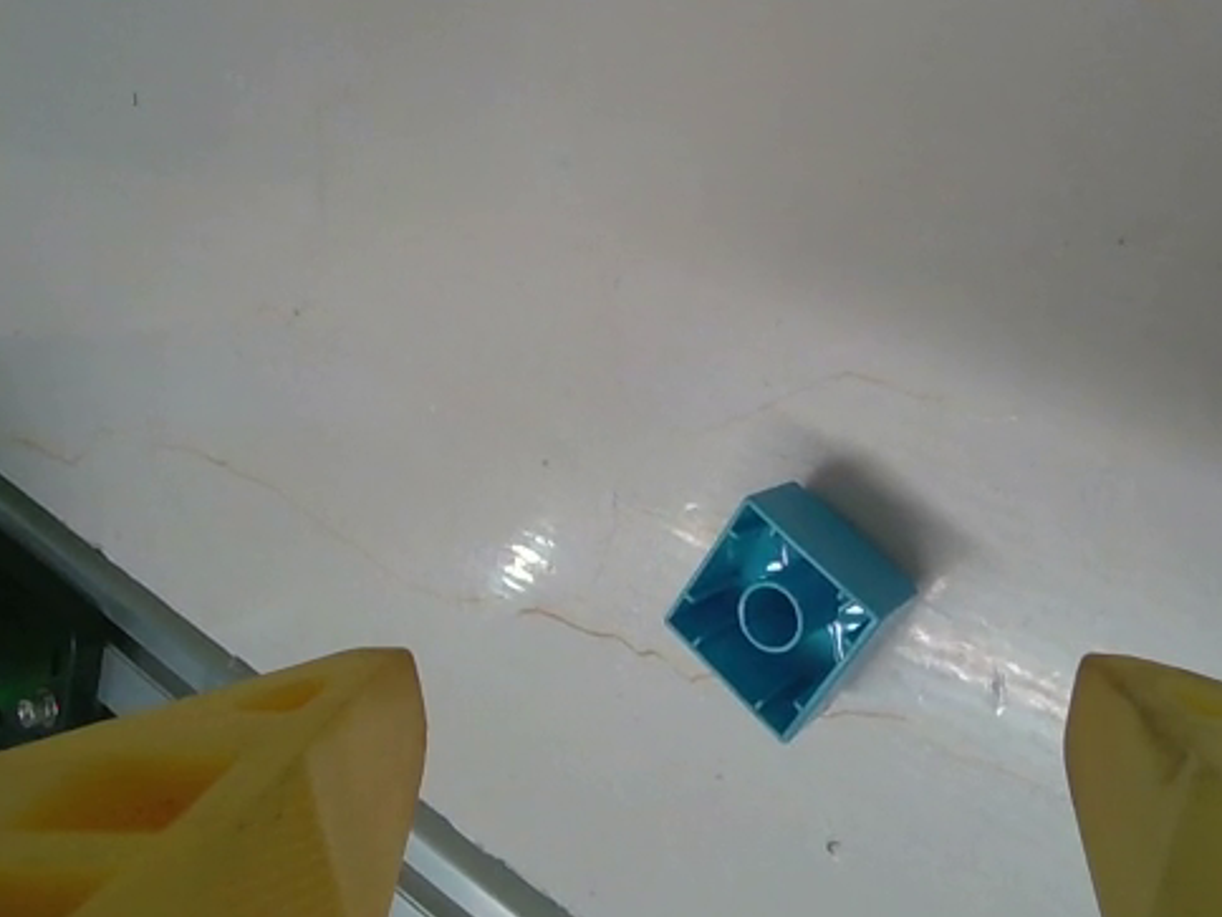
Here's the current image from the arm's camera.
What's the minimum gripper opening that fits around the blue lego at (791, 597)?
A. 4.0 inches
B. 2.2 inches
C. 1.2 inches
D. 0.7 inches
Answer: C.
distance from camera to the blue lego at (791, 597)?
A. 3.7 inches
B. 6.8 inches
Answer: B.
